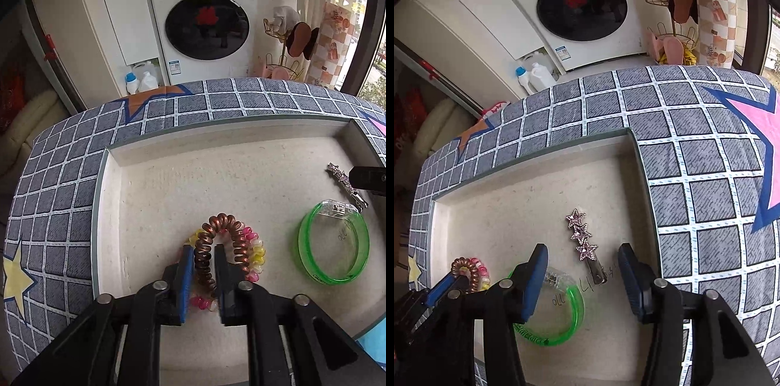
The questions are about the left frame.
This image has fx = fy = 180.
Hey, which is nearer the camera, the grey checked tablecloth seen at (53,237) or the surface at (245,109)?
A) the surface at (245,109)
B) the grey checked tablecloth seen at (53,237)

B

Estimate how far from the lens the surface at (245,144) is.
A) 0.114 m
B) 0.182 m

B

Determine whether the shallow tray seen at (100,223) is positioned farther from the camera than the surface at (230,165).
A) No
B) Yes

A

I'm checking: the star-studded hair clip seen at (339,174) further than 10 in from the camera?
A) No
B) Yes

A

